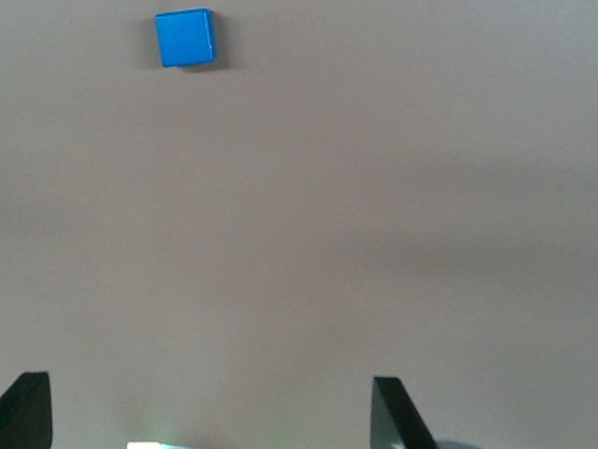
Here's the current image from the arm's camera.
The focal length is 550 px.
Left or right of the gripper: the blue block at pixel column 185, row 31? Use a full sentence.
To bring the tool in line with the blue block at pixel column 185, row 31, nudge it left.

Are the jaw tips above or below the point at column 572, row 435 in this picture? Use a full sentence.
In the picture, the jaw tips are above the point at column 572, row 435.

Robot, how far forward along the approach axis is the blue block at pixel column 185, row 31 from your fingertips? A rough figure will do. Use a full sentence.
Ignoring sideways offset, the blue block at pixel column 185, row 31 is ahead of the fingertips along the tool axis by 38 cm.

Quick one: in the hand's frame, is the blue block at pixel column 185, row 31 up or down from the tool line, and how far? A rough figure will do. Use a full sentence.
The gripper's vertical error to the blue block at pixel column 185, row 31, expressed in its own frame, is 17 cm up.

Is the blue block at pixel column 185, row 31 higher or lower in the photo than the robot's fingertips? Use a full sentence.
The blue block at pixel column 185, row 31 is higher in the photo.

